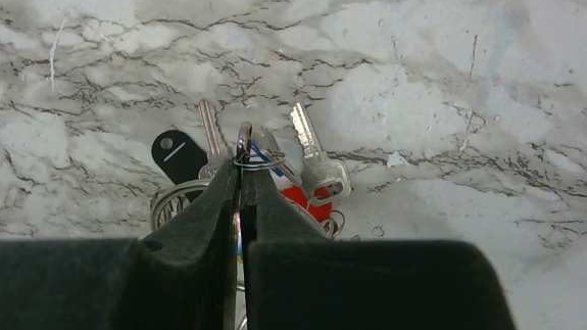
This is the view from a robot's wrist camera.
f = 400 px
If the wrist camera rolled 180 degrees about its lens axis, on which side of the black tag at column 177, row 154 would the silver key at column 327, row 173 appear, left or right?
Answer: left
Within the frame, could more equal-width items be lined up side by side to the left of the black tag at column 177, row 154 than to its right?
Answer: no
